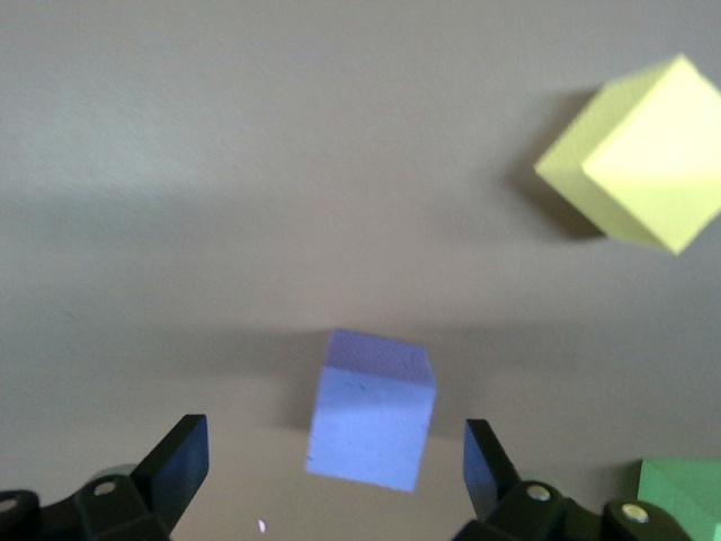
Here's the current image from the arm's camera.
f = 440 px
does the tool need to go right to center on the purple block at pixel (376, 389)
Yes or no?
Yes

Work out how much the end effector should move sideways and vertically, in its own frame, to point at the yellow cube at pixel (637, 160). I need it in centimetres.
Move 12.9 centimetres right and 11.0 centimetres up.

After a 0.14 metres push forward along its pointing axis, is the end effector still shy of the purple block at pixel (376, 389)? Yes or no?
No

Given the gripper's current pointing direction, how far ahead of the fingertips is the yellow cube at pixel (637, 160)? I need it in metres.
About 0.035 metres, forward only.

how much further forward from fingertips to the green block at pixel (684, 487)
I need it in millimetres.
93 millimetres more.

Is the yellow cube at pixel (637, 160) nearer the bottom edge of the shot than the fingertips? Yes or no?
No.

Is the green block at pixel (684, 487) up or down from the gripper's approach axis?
It's down.

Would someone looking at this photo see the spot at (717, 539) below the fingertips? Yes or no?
Yes.

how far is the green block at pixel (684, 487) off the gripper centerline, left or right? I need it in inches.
That's 8.0 inches right.

